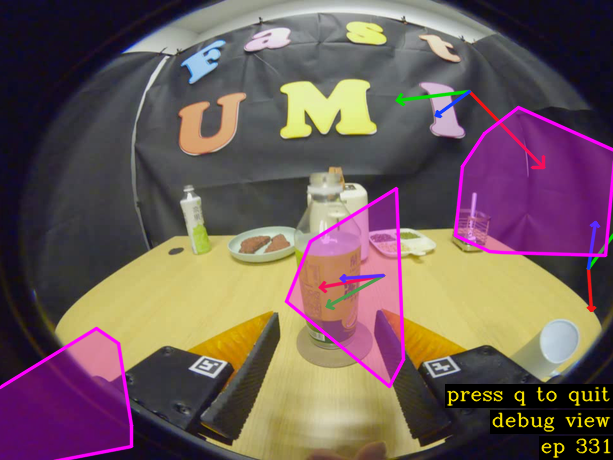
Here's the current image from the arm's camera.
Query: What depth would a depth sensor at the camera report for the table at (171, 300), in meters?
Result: Approximately 0.294 m.
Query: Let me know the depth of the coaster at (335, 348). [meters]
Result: It's roughly 0.189 m from the lens.
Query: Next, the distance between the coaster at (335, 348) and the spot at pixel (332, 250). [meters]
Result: About 0.137 m, straight-line.
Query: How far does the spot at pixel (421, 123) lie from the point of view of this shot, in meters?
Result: Roughly 0.561 m.
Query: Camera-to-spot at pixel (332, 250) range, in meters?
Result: Roughly 0.153 m from the viewpoint.
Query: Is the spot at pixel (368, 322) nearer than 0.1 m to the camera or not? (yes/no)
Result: No.
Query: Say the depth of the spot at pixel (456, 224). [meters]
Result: About 0.454 m from the camera.
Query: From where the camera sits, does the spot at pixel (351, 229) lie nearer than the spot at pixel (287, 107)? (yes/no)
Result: Yes.
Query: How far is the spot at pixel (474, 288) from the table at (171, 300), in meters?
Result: Close to 0.539 m.
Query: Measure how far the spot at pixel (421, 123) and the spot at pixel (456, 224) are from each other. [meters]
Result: Roughly 0.443 m in a straight line.
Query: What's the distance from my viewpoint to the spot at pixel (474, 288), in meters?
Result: It's about 0.250 m away.
